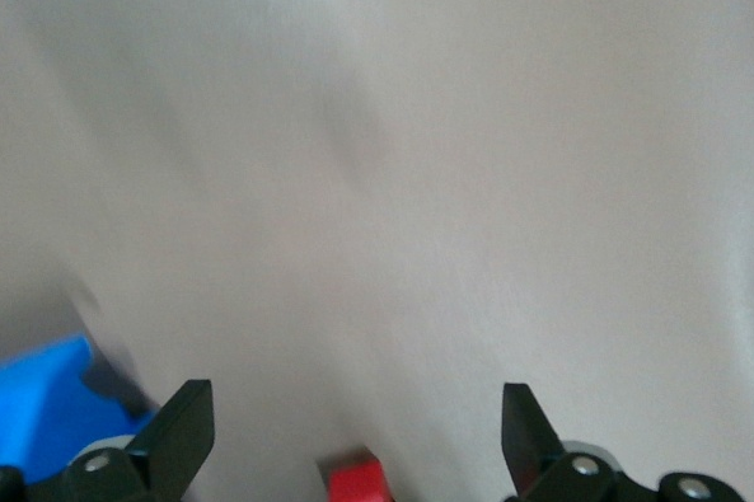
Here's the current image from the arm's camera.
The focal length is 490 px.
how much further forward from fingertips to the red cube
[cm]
I'd say 13.4 centimeters.
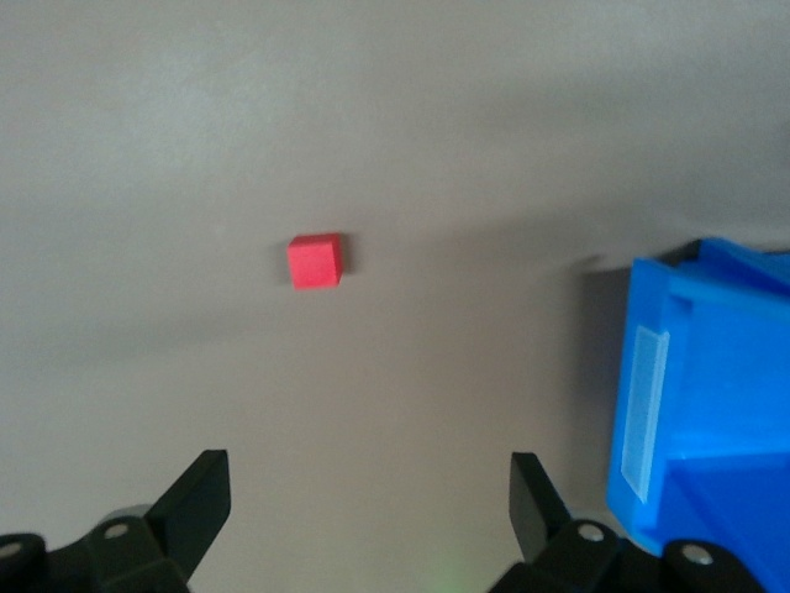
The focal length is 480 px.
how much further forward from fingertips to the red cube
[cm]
I'd say 20.7 centimeters.
